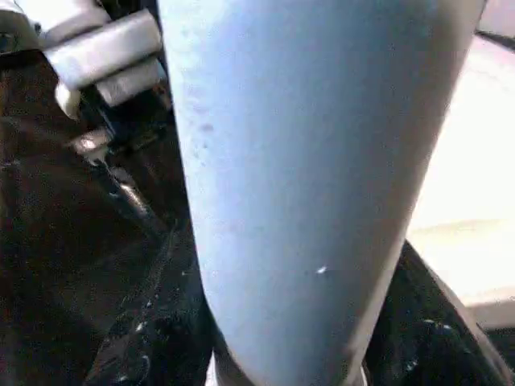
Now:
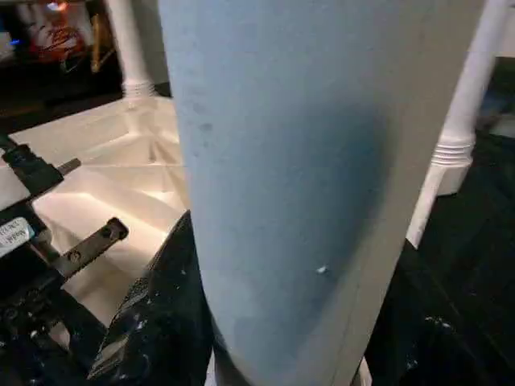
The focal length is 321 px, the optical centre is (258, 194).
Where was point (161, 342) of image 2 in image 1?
on the gripper
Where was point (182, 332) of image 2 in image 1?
on the gripper
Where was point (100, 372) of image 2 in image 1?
on the gripper
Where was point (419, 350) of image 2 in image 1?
on the gripper
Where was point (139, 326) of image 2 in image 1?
on the gripper
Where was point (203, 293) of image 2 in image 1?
on the gripper
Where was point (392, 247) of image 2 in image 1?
on the gripper
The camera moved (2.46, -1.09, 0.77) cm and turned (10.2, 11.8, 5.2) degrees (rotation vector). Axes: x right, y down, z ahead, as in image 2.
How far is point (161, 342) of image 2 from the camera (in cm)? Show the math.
In image 1: it moves with the camera, so can't triangulate
Depth by eye ≈ 5.8 cm
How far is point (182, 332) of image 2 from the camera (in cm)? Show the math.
In image 1: it moves with the camera, so can't triangulate
Depth by eye ≈ 6.4 cm
